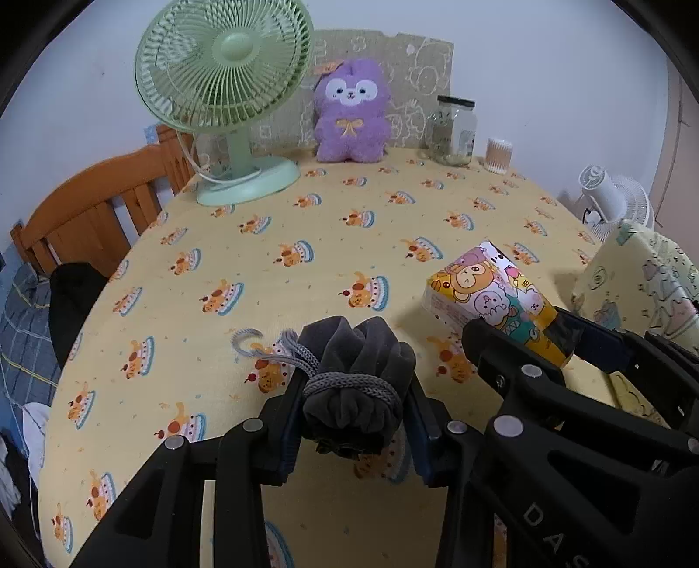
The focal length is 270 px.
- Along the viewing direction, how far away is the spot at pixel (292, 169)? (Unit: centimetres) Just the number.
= 38.2
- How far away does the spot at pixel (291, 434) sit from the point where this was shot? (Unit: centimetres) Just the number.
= 7.5
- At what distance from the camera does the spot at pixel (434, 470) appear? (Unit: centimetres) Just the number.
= 6.1
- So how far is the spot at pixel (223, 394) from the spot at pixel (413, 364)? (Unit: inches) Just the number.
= 4.5
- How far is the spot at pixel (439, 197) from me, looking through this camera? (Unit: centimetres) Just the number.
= 33.0
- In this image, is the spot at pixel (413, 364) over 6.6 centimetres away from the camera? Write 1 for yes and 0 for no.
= 1
